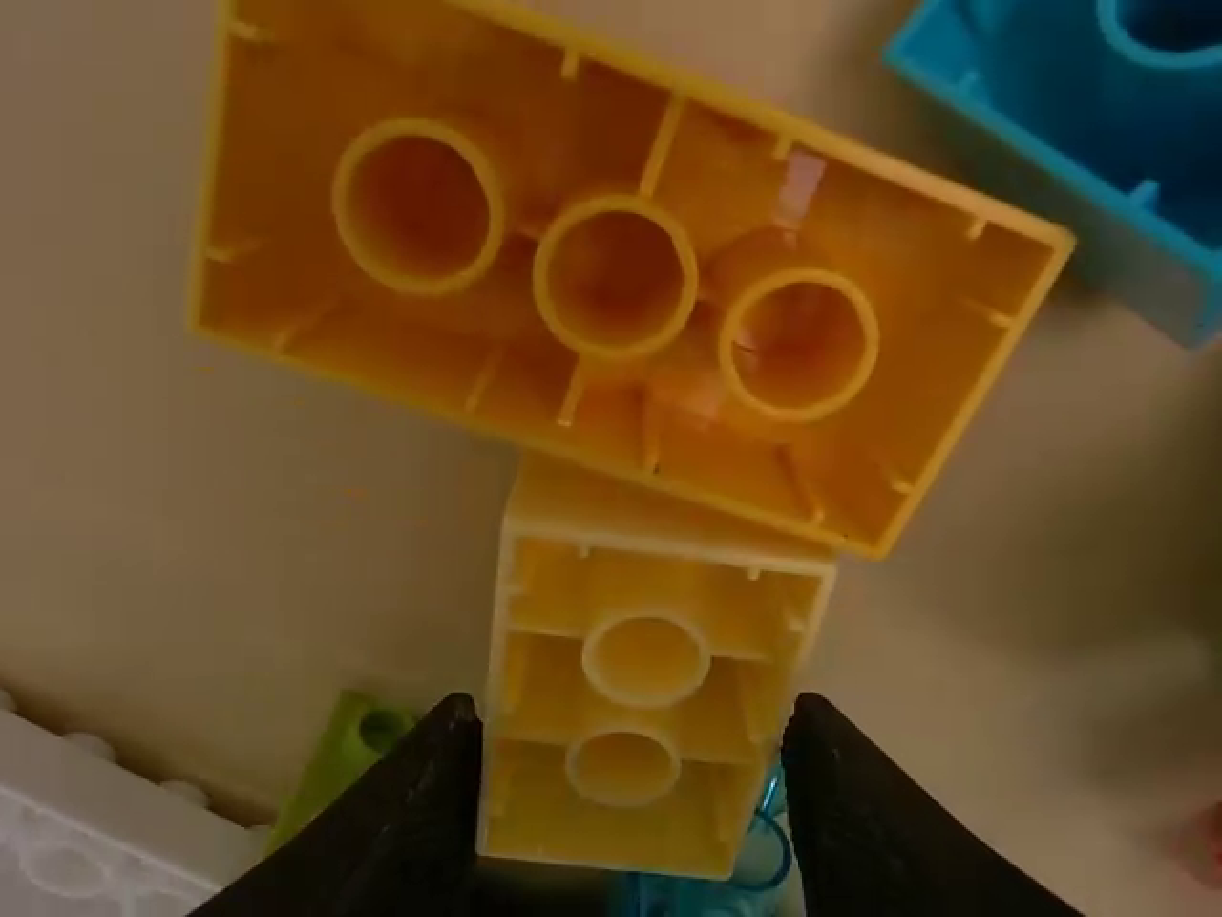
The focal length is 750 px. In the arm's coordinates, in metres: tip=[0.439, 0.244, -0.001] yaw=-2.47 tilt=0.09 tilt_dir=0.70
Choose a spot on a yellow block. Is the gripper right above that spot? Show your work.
Yellow block: pixel (642, 709)
Where the gripper would land: (631, 736)
Gap right in the image ≈ 0.002 m
Gap up in the image ≈ 0.012 m
Image right, in the arm's axes = (cos(yaw), sin(yaw)) = (cos(-2.47), sin(-2.47)) = (-0.783, -0.622)
Image up, in the arm's axes = (-sin(yaw), cos(yaw)) = (0.622, -0.783)
Move = gap right × image right + gap up × image up = 0.002 × (-0.783, -0.622) + 0.012 × (0.622, -0.783) = (0.006, -0.011) m
Goal = tip + move = (0.439, 0.244) + (0.006, -0.011) = (0.445, 0.233) m
Distance to move = √(0.006² + (-0.011)²) = 0.013 m
Lined up (within 0.02 m)? 0.013 < 0.02, so yes
